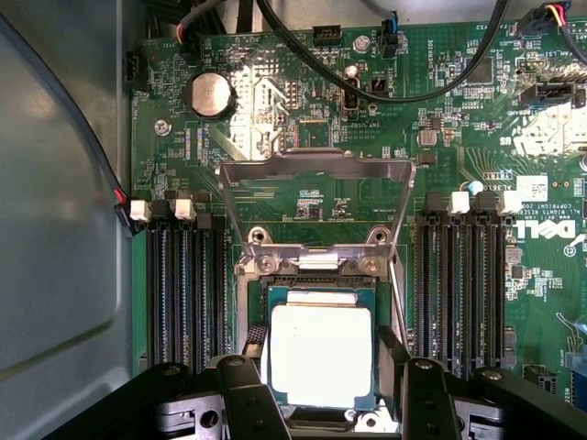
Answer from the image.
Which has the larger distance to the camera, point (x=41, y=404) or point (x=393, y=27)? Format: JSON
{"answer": "point (x=393, y=27)"}
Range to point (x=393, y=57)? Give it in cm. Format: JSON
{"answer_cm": 16.5}
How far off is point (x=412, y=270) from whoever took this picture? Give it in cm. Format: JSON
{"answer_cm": 16.3}
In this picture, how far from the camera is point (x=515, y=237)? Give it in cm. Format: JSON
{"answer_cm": 16.0}
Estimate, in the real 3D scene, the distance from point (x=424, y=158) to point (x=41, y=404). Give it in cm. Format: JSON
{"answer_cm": 17.8}
